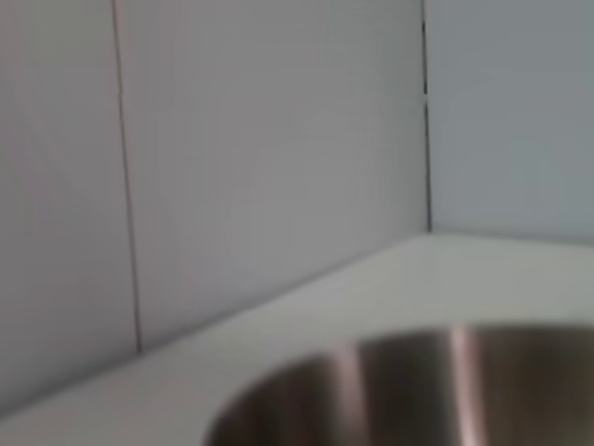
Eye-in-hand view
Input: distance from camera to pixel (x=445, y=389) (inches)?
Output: 16.4
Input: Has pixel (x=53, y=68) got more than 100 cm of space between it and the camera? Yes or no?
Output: No.
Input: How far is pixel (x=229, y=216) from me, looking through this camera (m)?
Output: 0.735
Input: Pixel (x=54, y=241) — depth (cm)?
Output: 60.3
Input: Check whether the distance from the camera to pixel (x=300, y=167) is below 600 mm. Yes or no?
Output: No.
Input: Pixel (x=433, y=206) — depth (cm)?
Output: 98.1
